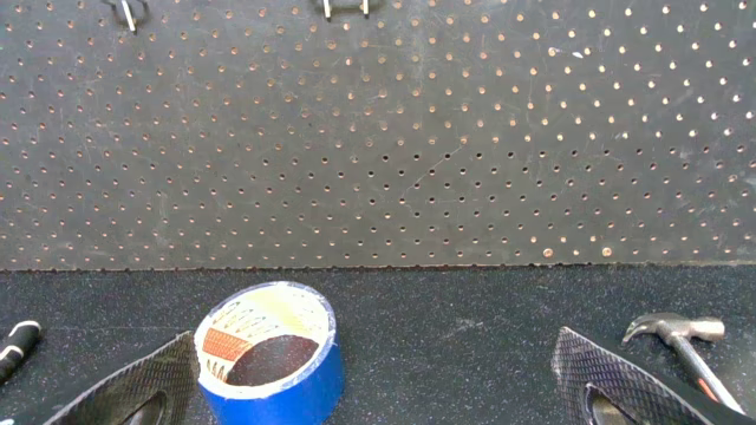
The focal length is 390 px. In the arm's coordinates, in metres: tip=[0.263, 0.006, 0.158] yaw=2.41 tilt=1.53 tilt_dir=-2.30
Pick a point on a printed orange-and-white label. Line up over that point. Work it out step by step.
Printed orange-and-white label: at (230, 337)
Spot straight below the gripper: below the image
Error right in the image ≈ -0.108 m
Error up in the image ≈ 0.116 m
Image right, in the arm's axes = (cos(yaw), sin(yaw)) = (cos(2.41), sin(2.41)) = (-0.744, 0.668)
Image up, in the arm's axes = (-sin(yaw), cos(yaw)) = (-0.668, -0.744)
Move = error right × image right + error up × image up = -0.108 × (-0.744, 0.668) + 0.116 × (-0.668, -0.744) = (0.003, -0.158) m
Target = tip + move = (0.263, 0.006) + (0.003, -0.158) = (0.266, -0.152) m
Distance to move = √(0.003² + (-0.158)²) = 0.158 m
Lined up before the move (within 0.02 m)? 0.158 ≥ 0.02, so no
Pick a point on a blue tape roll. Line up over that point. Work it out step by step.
Blue tape roll: at (279, 392)
Spot straight below the gripper: below the image
Error right in the image ≈ -0.057 m
Error up in the image ≈ 0.058 m
Image right, in the arm's axes = (cos(yaw), sin(yaw)) = (cos(2.41), sin(2.41)) = (-0.744, 0.668)
Image up, in the arm's axes = (-sin(yaw), cos(yaw)) = (-0.668, -0.744)
Move = error right × image right + error up × image up = -0.057 × (-0.744, 0.668) + 0.058 × (-0.668, -0.744) = (0.004, -0.081) m
Target = tip + move = (0.263, 0.006) + (0.004, -0.081) = (0.267, -0.075) m
Distance to move = √(0.004² + (-0.081)²) = 0.081 m
Lined up before the move (within 0.02 m)? 0.081 ≥ 0.02, so no
